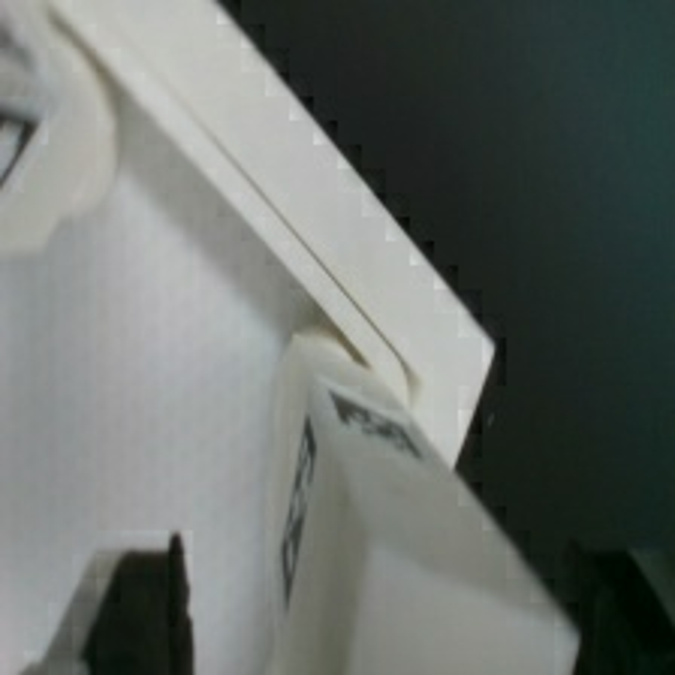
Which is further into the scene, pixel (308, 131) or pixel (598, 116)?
Pixel (598, 116).
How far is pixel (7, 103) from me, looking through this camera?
0.091 metres.
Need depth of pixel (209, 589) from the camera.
0.186 metres.
